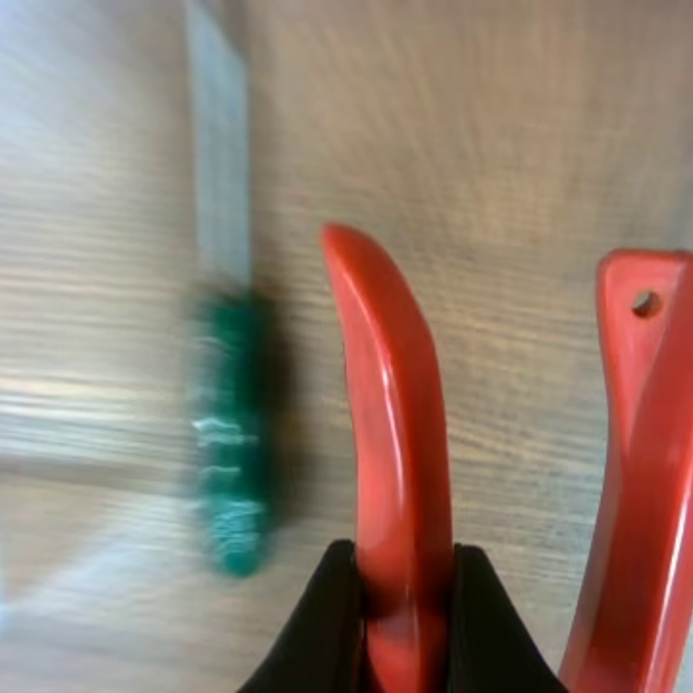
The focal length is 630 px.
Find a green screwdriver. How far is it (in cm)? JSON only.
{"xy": [231, 316], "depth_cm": 13.9}
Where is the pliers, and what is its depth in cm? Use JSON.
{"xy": [403, 626], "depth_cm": 7.7}
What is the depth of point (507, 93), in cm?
12.3
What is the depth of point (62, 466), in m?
0.158
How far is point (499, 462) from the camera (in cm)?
15.2
